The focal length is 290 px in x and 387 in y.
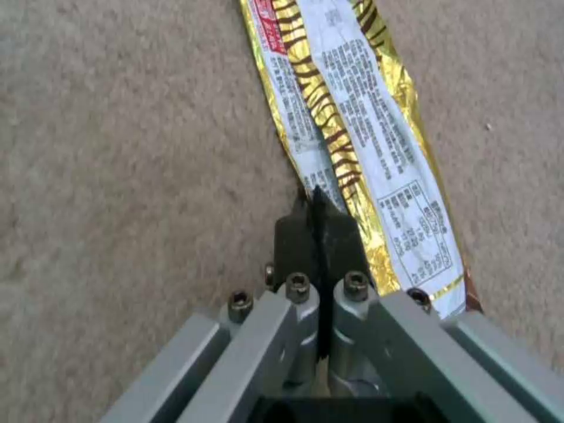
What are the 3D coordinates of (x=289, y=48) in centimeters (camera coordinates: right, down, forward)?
(0.4, -6.2, 14.5)

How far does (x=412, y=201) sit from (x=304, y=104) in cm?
6.2

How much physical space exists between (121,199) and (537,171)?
0.695ft

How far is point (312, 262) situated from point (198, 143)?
0.195ft

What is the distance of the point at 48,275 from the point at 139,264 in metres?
0.025

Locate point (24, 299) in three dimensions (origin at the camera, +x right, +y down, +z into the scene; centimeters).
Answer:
(-7.5, 1.9, 8.3)

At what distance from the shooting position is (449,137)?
5.86 inches

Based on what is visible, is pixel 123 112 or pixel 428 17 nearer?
pixel 123 112

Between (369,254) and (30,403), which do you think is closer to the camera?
(30,403)

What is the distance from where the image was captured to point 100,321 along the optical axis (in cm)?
8.8

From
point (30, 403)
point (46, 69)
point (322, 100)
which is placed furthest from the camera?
point (322, 100)

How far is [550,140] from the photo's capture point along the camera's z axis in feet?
0.570

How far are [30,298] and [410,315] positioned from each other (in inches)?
4.26

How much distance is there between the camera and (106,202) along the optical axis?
0.099 metres

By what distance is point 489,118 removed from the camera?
0.533 feet

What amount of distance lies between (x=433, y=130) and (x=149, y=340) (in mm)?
146

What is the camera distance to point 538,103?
0.591 feet

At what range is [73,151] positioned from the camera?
0.099 meters

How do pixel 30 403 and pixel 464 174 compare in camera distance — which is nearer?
pixel 30 403

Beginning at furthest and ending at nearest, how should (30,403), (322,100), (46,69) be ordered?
(322,100) → (46,69) → (30,403)

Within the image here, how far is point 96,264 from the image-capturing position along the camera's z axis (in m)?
0.092

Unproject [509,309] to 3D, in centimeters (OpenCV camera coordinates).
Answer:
(10.5, 3.4, 13.1)

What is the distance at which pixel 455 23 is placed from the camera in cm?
17.6
